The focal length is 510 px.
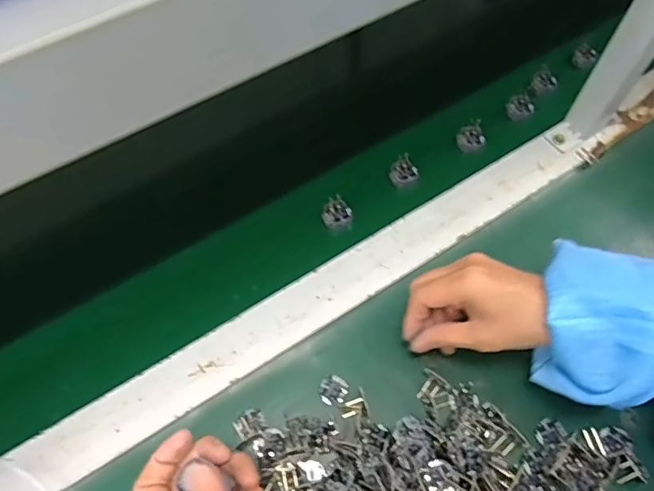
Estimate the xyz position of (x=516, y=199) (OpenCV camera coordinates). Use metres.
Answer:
(0.187, -0.046, 0.500)

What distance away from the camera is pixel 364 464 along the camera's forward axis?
0.374 metres

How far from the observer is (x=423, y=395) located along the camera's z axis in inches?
16.28

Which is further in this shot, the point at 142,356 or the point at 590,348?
the point at 142,356

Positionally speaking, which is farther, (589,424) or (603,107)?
(603,107)

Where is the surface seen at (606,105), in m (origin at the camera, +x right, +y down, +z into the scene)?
(0.274, -0.137, 0.496)

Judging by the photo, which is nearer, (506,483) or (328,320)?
(506,483)

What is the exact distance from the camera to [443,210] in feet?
1.633

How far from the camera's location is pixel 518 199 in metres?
0.500

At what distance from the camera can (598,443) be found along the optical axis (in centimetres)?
39.4

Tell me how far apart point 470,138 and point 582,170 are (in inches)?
4.67

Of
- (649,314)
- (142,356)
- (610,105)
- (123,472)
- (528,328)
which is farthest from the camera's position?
(142,356)

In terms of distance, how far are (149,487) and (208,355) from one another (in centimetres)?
13.1

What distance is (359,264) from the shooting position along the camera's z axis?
47.5 centimetres

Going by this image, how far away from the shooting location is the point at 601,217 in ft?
1.765

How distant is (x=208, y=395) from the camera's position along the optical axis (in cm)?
42.3

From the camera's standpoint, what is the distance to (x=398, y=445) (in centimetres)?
37.6

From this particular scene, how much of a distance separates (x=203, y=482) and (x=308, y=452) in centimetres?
11.2

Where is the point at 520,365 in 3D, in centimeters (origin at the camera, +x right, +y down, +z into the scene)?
(15.9, 9.9, 41.8)

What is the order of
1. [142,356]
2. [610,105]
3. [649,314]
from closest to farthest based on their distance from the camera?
[649,314] < [610,105] < [142,356]

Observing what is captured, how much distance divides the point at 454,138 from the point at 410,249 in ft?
0.483

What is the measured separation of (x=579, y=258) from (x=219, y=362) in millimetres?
300

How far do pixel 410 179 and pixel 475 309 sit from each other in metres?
0.188
